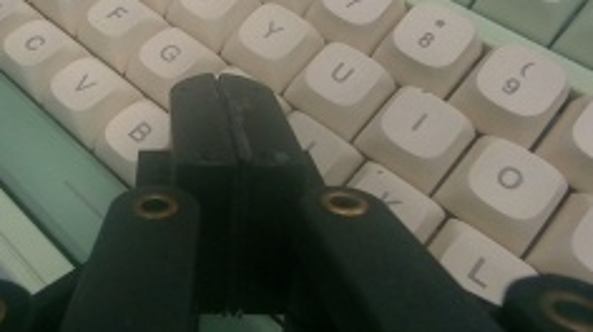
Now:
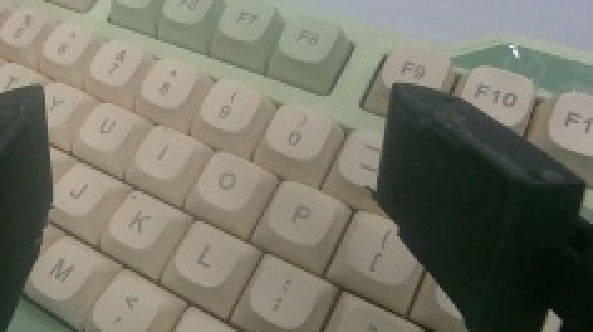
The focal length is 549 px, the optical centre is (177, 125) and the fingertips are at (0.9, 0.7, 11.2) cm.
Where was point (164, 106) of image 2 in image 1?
[423, 63]
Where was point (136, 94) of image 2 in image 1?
[383, 39]
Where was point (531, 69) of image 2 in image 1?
out of view
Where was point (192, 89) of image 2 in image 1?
[464, 48]
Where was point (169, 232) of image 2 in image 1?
[426, 227]
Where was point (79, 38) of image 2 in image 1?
out of view
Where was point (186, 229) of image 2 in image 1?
[437, 229]
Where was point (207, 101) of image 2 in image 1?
[487, 69]
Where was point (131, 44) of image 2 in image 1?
out of view
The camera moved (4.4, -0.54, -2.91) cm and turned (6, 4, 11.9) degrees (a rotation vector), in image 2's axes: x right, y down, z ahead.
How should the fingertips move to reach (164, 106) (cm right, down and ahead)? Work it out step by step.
In image 1: (423, 63)
Lens distortion: small
Corrected for the turn = (423, 63) rotated by (-6, -4, -11.9) degrees = (365, 78)
Parallax in x = 365 - 164 = 201 px
Pixels from centre = 365 - 177 = 188 px
Depth = (focal length * move right - pixels from centre * move ahead) / parallax = (549 * 4.4 - 188 * (-2.91)) / 201 = (2415.6 - (-547.08)) / 201 = 2962.68 / 201 = 14.7 cm
Right of the camera = (x - centre x) * depth / focal length = (164 - 177) * 14.7 / 549 = -0.3 cm
Down from the camera = (y - centre y) * depth / focal length = (106 - 125) * 14.7 / 549 = -0.5 cm
Offset = (right, down, depth) - fingertips = (-0.3, -0.5, 14.7) - (0.9, 0.7, 11.2) = (-1.2, -1.2, 3.5) cm
Between the fingers? no
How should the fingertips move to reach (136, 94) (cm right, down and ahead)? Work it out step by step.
In image 1: (383, 39)
Lens distortion: small
Corrected for the turn = (383, 39) rotated by (-6, -4, -11.9) degrees = (323, 63)
Parallax in x = 323 - 136 = 187 px
Pixels from centre = 323 - 177 = 146 px
Depth = (focal length * move right - pixels from centre * move ahead) / parallax = (549 * 4.4 - 146 * (-2.91)) / 187 = (2415.6 - (-424.86)) / 187 = 2840.46 / 187 = 15.2 cm
Right of the camera = (x - centre x) * depth / focal length = (136 - 177) * 15.2 / 549 = -1.1 cm
Down from the camera = (y - centre y) * depth / focal length = (94 - 125) * 15.2 / 549 = -0.9 cm
Offset = (right, down, depth) - fingertips = (-1.1, -0.9, 15.2) - (0.9, 0.7, 11.2) = (-2.0, -1.6, 4.0) cm
Between the fingers? no
